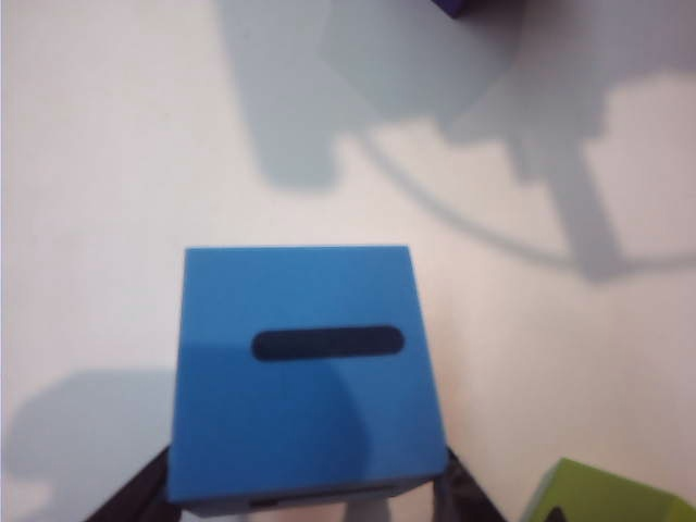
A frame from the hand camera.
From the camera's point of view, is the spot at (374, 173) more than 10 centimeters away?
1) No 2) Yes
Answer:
2
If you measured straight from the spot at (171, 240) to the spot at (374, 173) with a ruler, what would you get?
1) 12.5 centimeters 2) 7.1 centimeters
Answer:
2
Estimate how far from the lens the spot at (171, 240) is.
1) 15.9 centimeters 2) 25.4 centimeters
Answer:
1
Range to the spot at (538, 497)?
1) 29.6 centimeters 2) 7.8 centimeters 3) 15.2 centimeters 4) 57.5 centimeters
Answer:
3
